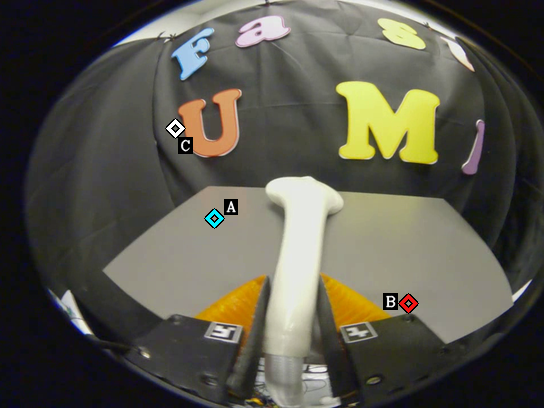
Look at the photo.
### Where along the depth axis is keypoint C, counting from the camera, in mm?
Measured from the camera, keypoint C is 588 mm away.

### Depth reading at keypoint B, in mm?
The distance between the lens and keypoint B is 102 mm.

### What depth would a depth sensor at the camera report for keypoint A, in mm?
Keypoint A has a depth from the camera of 268 mm.

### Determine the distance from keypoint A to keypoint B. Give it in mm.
The distance separating keypoint A and keypoint B is roughly 275 mm.

